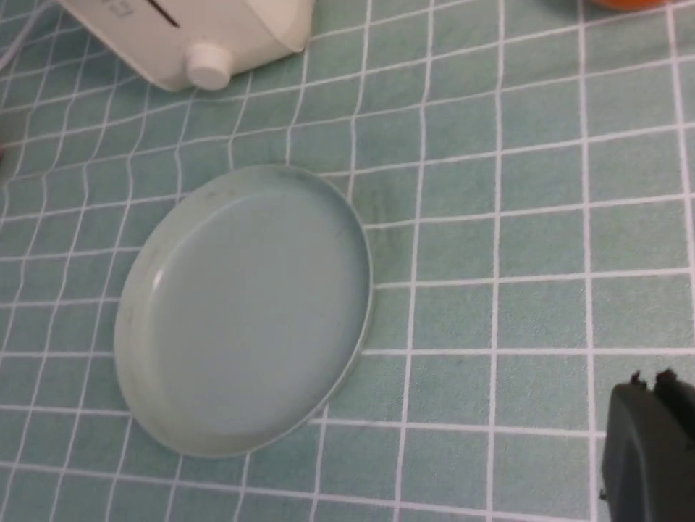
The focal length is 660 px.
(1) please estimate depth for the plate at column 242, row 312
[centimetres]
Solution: Depth: 42.4 centimetres.
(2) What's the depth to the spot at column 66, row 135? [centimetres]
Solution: About 59.6 centimetres from the camera.
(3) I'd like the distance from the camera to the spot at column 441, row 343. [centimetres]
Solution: It's roughly 35.5 centimetres from the lens.
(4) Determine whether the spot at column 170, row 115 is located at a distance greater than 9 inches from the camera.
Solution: yes
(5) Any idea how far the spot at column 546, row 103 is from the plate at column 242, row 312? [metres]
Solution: Straight line: 0.226 metres.
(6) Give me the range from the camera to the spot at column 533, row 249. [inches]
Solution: 13.8 inches from the camera.
